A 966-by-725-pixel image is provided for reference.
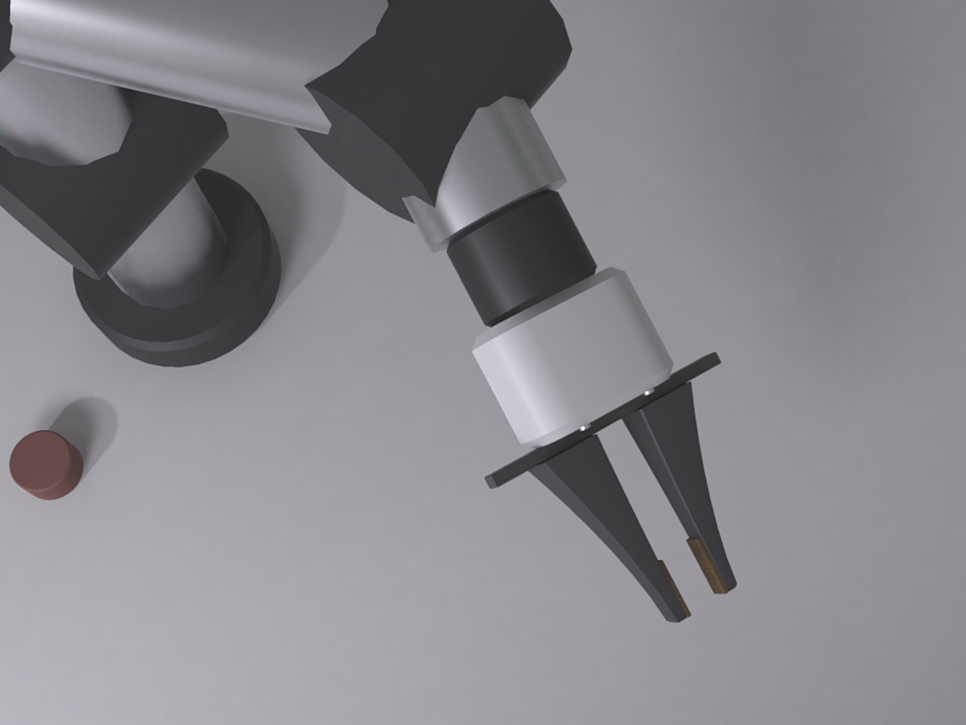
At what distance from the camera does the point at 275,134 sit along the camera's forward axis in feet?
2.883

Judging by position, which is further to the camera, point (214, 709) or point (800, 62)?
point (800, 62)

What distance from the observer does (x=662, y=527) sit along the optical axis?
2.549 ft

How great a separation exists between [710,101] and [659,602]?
0.365m

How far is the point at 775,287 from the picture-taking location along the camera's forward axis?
81.9 centimetres

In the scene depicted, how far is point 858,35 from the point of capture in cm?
87.0

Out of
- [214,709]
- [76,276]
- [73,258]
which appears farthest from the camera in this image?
[76,276]

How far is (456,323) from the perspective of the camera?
0.827 meters

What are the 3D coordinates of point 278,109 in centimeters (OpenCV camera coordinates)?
(-8.6, -10.6, 59.5)

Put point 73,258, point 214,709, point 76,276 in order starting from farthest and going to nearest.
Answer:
1. point 76,276
2. point 214,709
3. point 73,258

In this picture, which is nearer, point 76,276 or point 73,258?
point 73,258

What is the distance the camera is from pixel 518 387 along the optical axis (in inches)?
23.61

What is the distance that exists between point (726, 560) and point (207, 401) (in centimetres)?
33.9

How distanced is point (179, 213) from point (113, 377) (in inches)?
5.67

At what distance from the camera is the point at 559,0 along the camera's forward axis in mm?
895

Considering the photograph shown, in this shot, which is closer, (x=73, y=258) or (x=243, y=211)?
(x=73, y=258)

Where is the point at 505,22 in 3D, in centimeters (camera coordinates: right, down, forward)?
(0.9, -14.2, 59.2)

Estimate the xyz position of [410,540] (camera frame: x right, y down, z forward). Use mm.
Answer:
(-40, 98, 785)

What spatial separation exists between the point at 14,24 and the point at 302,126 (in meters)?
0.124

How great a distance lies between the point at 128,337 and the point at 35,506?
0.364 ft

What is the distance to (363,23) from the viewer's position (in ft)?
1.917

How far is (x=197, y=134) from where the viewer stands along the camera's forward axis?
684mm

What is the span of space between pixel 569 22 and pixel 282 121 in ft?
1.090
